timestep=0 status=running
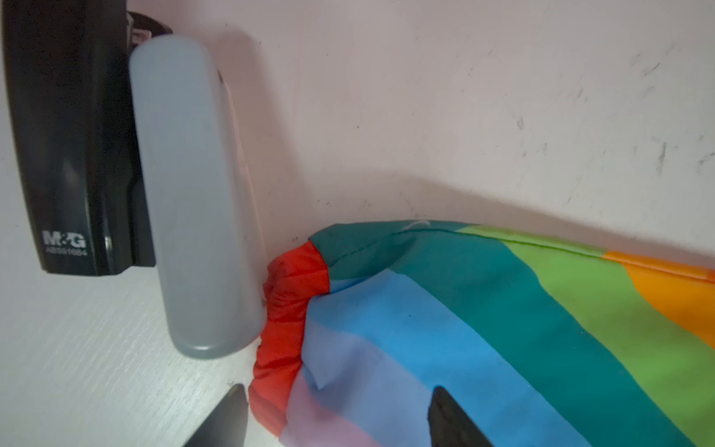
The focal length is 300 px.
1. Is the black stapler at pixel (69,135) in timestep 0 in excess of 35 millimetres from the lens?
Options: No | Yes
Yes
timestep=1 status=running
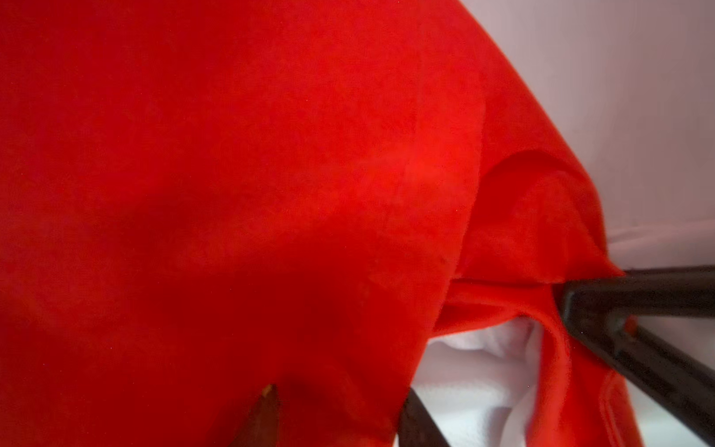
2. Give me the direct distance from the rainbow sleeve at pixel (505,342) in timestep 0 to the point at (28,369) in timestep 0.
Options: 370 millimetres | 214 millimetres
214 millimetres
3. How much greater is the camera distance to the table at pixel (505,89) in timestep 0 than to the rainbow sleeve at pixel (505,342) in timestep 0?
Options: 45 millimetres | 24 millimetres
24 millimetres
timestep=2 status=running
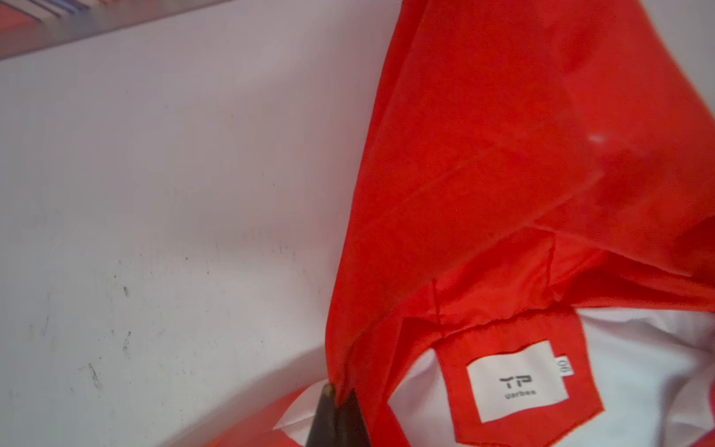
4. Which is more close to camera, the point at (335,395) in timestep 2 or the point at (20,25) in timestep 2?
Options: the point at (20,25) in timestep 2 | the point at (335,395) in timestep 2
the point at (335,395) in timestep 2
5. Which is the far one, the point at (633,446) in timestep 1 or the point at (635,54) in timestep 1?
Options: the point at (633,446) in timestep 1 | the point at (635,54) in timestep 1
the point at (635,54) in timestep 1
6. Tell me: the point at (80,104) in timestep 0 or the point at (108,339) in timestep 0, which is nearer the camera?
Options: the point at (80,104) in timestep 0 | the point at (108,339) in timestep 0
the point at (80,104) in timestep 0
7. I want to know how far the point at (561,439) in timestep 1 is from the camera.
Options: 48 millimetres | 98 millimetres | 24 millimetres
98 millimetres
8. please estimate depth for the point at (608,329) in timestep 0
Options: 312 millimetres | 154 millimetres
154 millimetres
